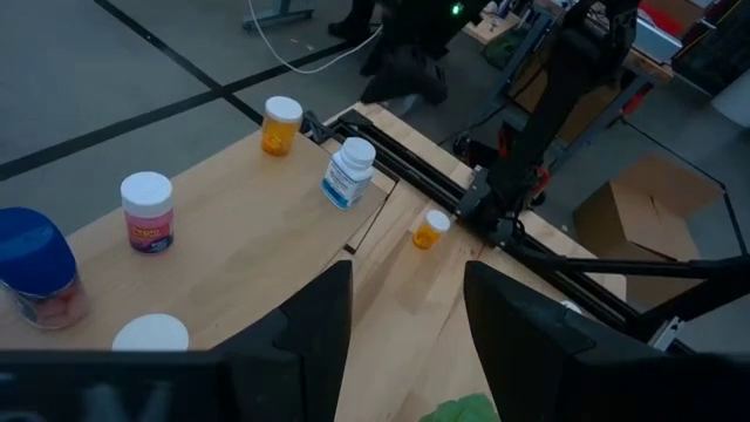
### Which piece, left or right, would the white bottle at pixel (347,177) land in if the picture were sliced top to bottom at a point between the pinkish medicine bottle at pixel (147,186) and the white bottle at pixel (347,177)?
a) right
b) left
a

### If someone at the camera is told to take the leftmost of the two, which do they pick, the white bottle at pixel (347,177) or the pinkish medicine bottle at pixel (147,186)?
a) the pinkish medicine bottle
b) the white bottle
a

